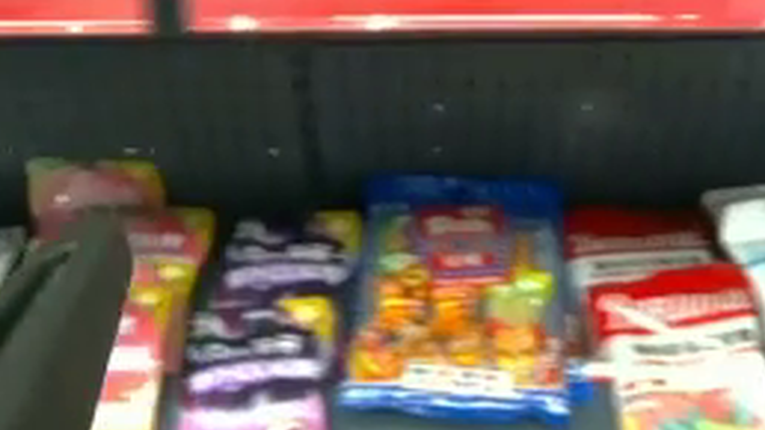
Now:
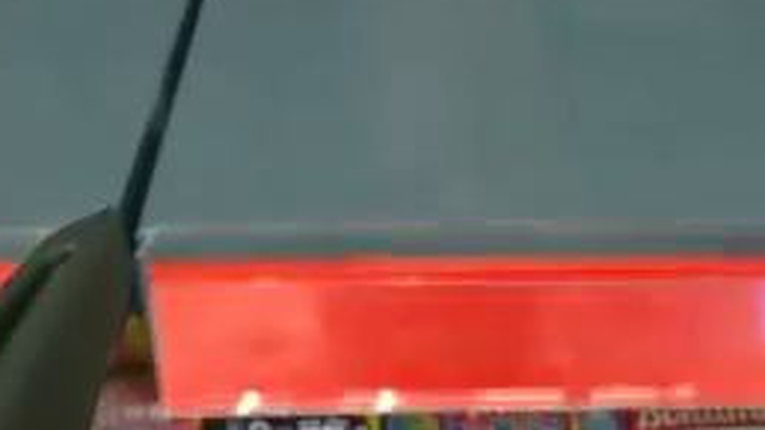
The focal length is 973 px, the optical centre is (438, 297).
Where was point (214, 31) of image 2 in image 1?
out of view
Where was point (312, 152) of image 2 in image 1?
out of view
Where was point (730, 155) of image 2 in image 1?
out of view
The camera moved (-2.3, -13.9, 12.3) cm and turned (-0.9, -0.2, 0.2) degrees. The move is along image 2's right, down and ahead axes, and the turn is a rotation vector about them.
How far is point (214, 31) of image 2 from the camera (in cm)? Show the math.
In image 1: out of view, so can't triangulate
Depth: about 30.7 cm
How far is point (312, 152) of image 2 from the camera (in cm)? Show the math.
In image 1: out of view, so can't triangulate
Depth: about 26.5 cm
